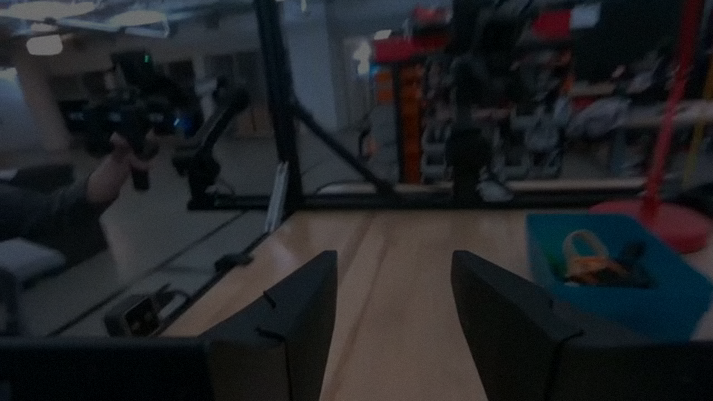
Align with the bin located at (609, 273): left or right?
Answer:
right
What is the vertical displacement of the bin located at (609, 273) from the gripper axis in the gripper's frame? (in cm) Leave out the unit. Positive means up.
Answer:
-14.8
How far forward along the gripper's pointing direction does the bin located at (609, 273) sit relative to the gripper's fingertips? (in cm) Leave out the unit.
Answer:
23.5
